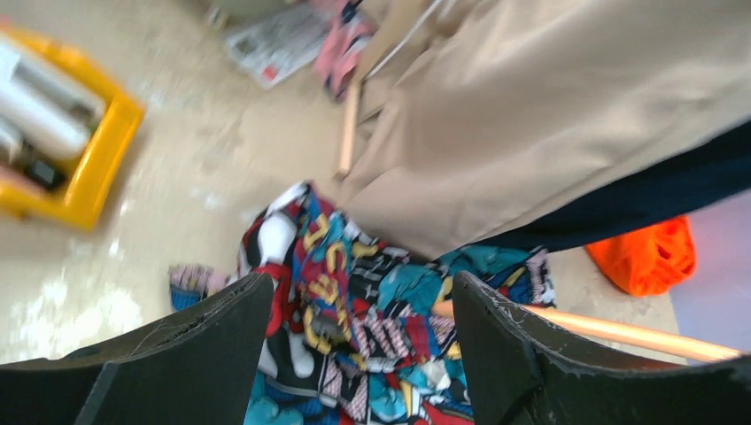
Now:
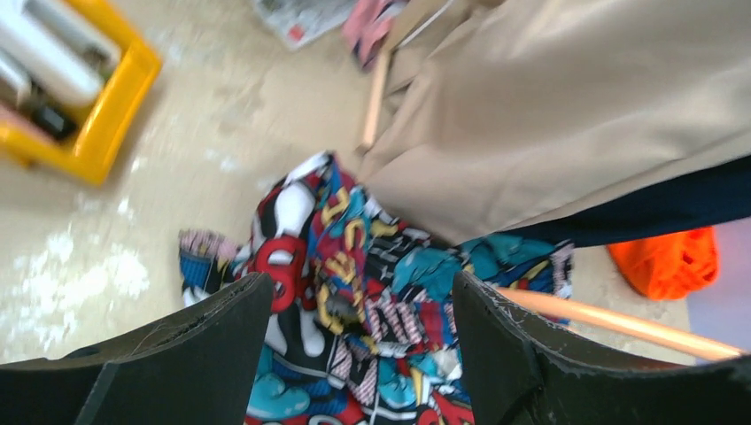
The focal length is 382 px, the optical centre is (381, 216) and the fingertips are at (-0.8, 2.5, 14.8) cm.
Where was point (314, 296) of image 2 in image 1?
[301, 319]
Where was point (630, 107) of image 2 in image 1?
[564, 124]
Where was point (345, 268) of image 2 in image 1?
[328, 290]
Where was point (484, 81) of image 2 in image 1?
[445, 104]
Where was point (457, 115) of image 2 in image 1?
[425, 137]
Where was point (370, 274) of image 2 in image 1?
[355, 294]
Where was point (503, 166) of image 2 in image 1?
[464, 183]
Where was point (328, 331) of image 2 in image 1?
[316, 351]
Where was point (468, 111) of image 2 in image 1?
[435, 132]
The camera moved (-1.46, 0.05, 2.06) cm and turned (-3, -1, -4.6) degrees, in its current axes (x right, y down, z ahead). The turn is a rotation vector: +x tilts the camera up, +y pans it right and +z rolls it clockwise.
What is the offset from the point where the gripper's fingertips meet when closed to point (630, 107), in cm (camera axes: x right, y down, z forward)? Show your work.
Same point in image 1: (564, 124)
Lens distortion: small
With the camera's turn undone = (564, 124) rotated by (3, 1, 4.6) degrees = (583, 117)
Shift in x = 583 − 630 = -47 px
Pixels from centre = 583 − 381 = 202 px
Depth = (focal length × move right − pixels from centre × move ahead) ÷ shift = (382 × (-1.46) − 202 × 2.06) ÷ (-47) = (-557.72 − 416.12) ÷ (-47) = -973.84 ÷ (-47) = 20.7 cm
Right of the camera ≈ 13.7 cm
Down from the camera ≈ -6.0 cm
From the fingertips = (right, down, depth) − fingertips = (13.7, -6.0, 20.7) − (-0.8, 2.5, 14.8) = (14.5, -8.5, 5.9) cm
Would the fingertips close on that exact spot? no
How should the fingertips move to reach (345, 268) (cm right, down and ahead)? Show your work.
Same point in image 1: (328, 290)
Lens distortion: small
With the camera's turn undone = (328, 290) rotated by (3, 1, 4.6) degrees = (330, 265)
Shift in x = 330 − 345 = -15 px
Pixels from centre = 330 − 381 = -51 px
Depth = (focal length × move right − pixels from centre × move ahead) ÷ shift = (382 × (-1.46) − (-51) × 2.06) ÷ (-15) = (-557.72 − (-105.06)) ÷ (-15) = -452.66 ÷ (-15) = 30.2 cm
Right of the camera = (x − centre x) × depth ÷ focal length = (345 − 381) × 30.2 ÷ 382 = -2.8 cm
Down from the camera = (y − centre y) × depth ÷ focal length = (268 − 216) × 30.2 ÷ 382 = 4.1 cm
From the fingertips = (right, down, depth) − fingertips = (-2.8, 4.1, 30.2) − (-0.8, 2.5, 14.8) = (-2.0, 1.6, 15.4) cm
Would the fingertips close on that exact spot? no
